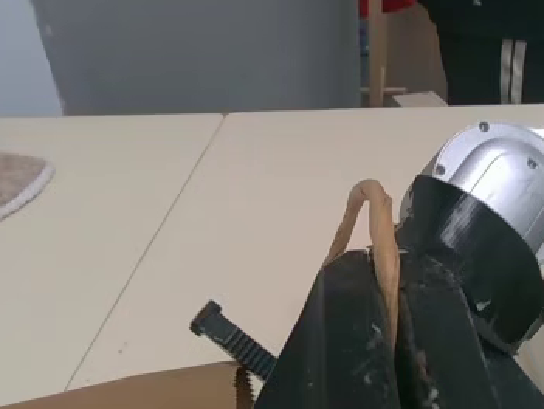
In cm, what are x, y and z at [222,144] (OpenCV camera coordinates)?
(-4.9, -6.1, 63.3)

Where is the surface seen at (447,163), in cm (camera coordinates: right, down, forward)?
(6.3, -1.5, 21.7)

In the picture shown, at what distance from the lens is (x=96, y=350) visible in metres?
0.389

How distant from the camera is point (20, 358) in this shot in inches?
15.41

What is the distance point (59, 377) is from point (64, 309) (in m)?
0.067

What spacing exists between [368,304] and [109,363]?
339 mm

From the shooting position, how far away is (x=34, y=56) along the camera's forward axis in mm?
955

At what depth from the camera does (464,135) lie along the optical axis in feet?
0.731

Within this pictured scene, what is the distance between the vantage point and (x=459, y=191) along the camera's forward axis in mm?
203

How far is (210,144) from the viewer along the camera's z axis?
0.637 meters

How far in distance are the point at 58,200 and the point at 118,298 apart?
0.570 feet

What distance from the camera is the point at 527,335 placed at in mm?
206

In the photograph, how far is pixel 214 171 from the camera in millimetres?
584

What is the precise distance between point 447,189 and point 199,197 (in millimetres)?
360

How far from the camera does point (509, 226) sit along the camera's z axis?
0.644 feet

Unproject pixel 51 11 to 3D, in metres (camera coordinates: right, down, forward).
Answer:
(-0.328, -0.291, 0.956)

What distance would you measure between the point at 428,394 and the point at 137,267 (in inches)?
16.61
